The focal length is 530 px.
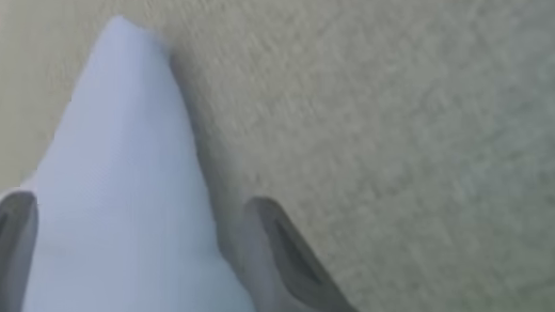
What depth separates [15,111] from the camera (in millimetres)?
338

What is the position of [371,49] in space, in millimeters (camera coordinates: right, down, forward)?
(19, -23, 124)

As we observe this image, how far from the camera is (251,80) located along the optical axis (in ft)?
0.500

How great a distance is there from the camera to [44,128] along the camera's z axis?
0.937ft

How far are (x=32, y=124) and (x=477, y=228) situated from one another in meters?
0.268

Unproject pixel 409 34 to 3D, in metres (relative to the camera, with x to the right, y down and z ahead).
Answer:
(0.025, -0.024, 0.118)

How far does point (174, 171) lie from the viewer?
0.552 feet

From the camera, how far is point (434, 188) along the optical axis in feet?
0.380

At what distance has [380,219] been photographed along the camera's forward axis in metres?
0.125

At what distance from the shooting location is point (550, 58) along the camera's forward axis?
3.98 inches

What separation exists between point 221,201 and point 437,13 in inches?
3.17

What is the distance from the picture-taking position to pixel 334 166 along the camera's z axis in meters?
0.133

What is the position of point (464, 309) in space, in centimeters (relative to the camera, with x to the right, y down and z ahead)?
(3.4, 2.9, 11.3)

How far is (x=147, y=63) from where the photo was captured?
0.170 m
